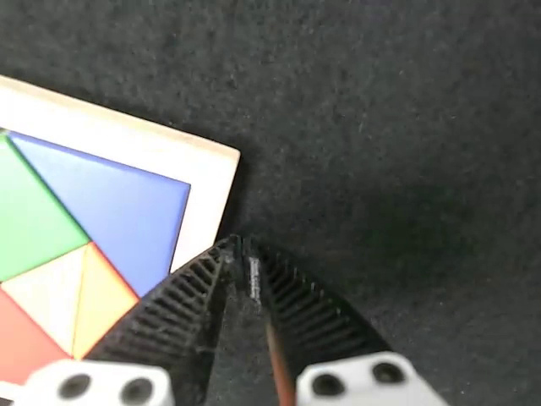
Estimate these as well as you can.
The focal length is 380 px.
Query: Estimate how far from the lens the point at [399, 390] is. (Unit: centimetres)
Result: Maybe 7.3 centimetres.
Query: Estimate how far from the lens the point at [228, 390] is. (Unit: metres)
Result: 0.149 metres.
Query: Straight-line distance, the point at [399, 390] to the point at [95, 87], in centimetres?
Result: Close to 10.1 centimetres.
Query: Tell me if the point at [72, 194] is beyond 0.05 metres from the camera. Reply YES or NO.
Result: YES
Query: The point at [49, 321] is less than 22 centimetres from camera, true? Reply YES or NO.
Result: YES
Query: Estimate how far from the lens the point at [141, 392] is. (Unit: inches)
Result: 3.0 inches, roughly.
